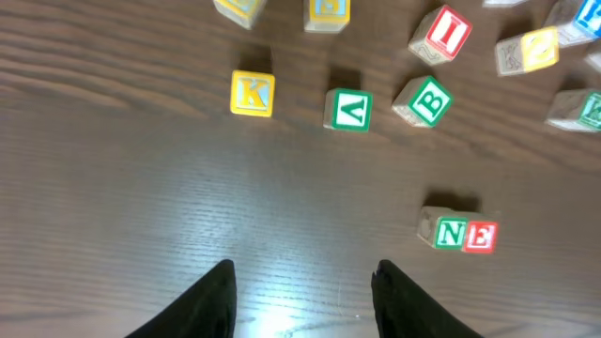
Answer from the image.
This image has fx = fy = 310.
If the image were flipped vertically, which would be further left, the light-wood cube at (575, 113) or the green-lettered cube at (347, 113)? the green-lettered cube
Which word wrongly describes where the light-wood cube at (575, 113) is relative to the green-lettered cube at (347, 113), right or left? left
